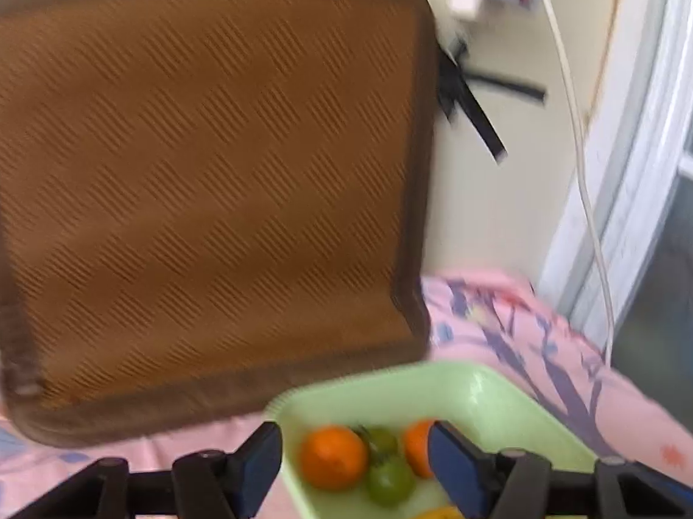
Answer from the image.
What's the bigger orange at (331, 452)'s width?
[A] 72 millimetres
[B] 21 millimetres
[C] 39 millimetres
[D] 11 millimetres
[C] 39 millimetres

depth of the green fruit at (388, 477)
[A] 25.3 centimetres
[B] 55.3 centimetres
[A] 25.3 centimetres

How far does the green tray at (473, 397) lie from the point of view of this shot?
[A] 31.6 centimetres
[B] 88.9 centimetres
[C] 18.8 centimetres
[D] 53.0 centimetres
[A] 31.6 centimetres

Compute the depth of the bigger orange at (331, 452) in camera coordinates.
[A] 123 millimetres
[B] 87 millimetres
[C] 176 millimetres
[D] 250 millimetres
[D] 250 millimetres

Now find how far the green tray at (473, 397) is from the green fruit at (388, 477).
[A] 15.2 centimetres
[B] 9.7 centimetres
[B] 9.7 centimetres

